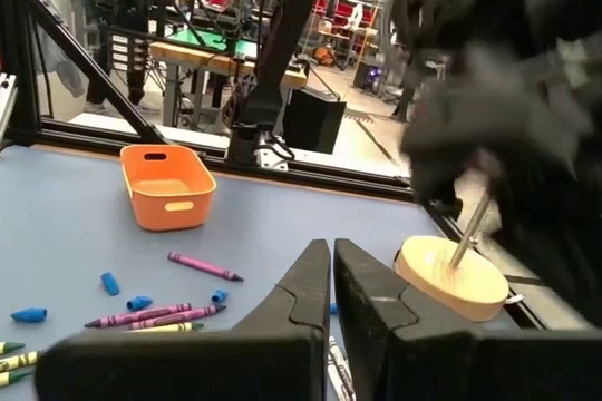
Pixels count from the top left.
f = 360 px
Q1. Does the right side of the frame lie nearer to the purple-pink crayon seen at (122, 319) than the left side does?
A1. no

Q2. If the gripper slid straight sideways into the purple-pink crayon seen at (122, 319), which side of the purple-pink crayon seen at (122, 319), as the camera sees it, would not take the hit, left or right?
A2. left

